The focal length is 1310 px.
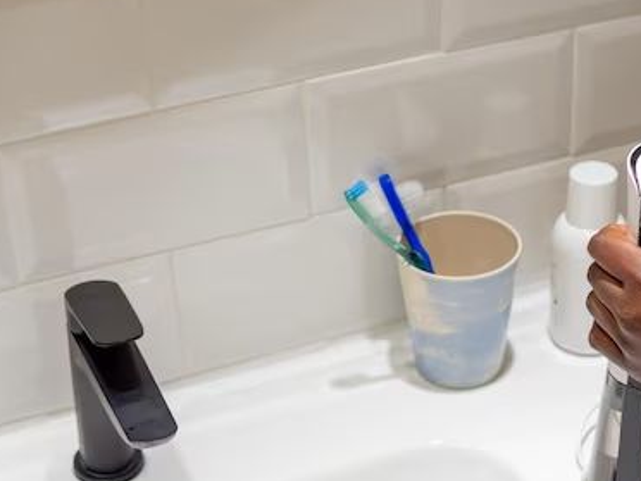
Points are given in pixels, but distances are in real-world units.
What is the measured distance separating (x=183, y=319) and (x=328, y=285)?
0.35ft

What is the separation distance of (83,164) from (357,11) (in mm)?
202

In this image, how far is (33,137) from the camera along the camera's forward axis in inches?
32.1

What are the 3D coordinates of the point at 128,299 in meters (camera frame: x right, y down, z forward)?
(-0.12, 0.04, 0.86)

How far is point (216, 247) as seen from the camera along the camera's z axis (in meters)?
0.90

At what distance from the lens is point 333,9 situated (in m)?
0.85

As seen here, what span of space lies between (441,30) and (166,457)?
13.5 inches

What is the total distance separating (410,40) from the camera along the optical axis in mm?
885

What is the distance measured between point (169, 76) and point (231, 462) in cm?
26

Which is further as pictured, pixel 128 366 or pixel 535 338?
pixel 535 338

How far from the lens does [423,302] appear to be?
35.0 inches

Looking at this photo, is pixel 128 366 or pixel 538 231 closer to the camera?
pixel 128 366

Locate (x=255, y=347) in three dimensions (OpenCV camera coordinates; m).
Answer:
(-0.05, 0.08, 0.95)

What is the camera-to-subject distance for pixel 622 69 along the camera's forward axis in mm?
959

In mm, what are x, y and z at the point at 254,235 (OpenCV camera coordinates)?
(-45, -4, 903)

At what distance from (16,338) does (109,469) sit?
0.34 ft

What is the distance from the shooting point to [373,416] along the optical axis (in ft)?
2.99

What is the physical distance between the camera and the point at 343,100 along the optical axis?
88cm

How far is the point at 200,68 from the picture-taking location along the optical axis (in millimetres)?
836

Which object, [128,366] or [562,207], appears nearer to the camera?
[128,366]

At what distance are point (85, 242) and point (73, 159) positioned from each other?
0.19ft
